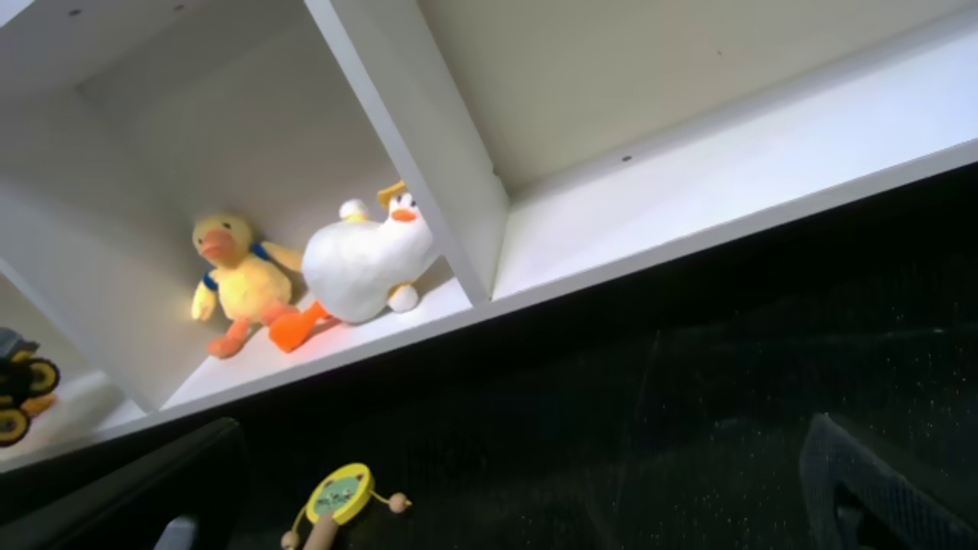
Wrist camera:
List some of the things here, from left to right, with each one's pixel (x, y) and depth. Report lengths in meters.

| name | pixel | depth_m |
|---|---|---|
| yellow duck plush toy | [248, 283] | 0.463 |
| white shelf | [260, 365] | 0.402 |
| yellow rattle drum | [340, 497] | 0.346 |
| white duck plush toy | [355, 268] | 0.351 |
| white shelf | [905, 112] | 0.291 |

